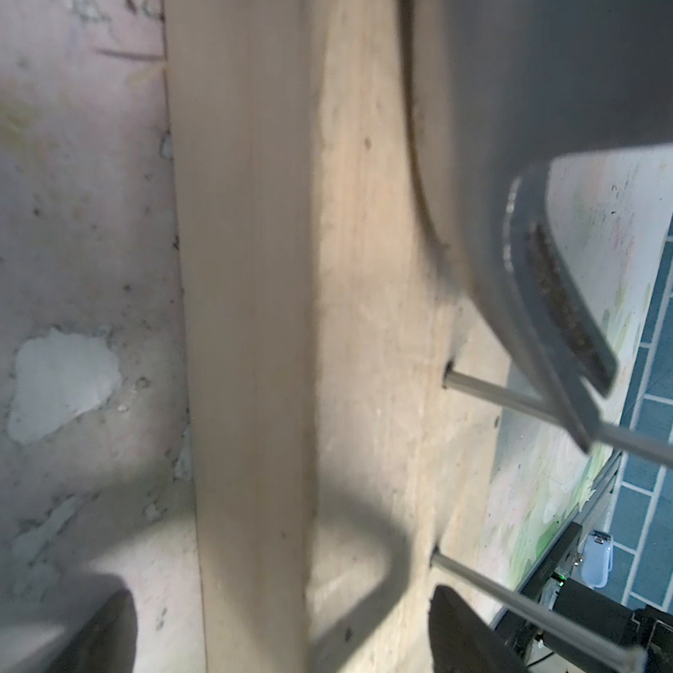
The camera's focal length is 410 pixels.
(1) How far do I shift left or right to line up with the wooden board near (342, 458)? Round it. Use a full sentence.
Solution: Seen from the wrist camera, the wooden board near (342, 458) is offset from the fingertips by 1 centimeter right.
